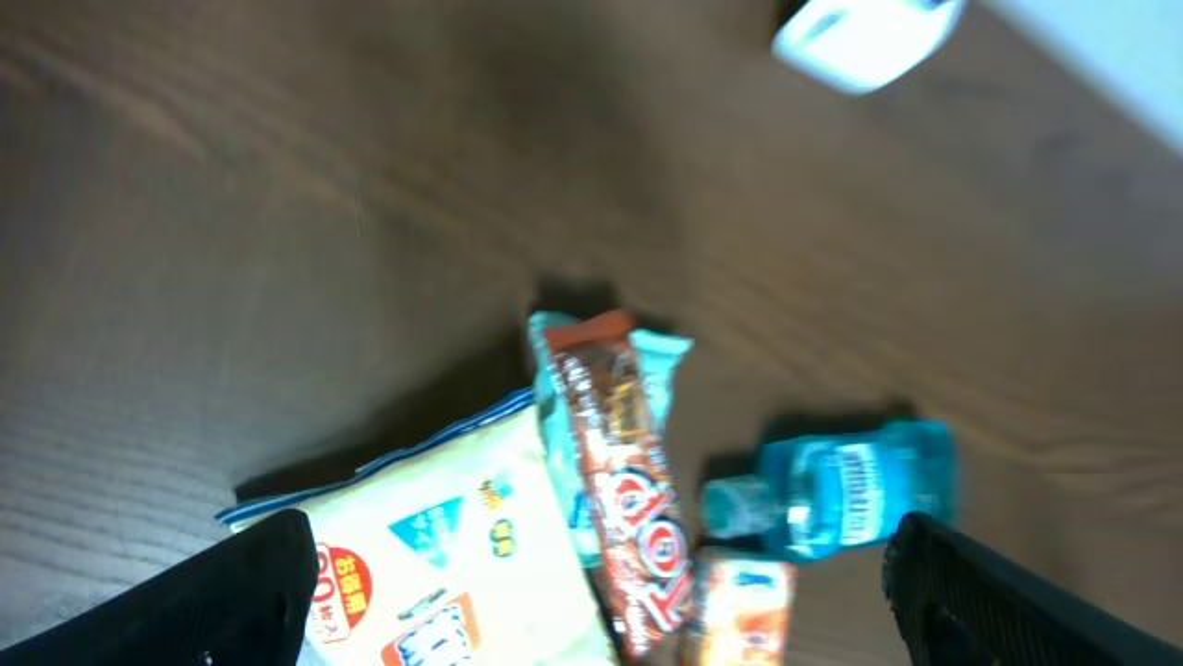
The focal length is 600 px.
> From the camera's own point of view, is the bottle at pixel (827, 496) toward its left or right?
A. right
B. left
A. right
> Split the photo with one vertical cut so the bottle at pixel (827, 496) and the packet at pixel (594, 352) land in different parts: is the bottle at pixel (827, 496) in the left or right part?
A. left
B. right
B. right
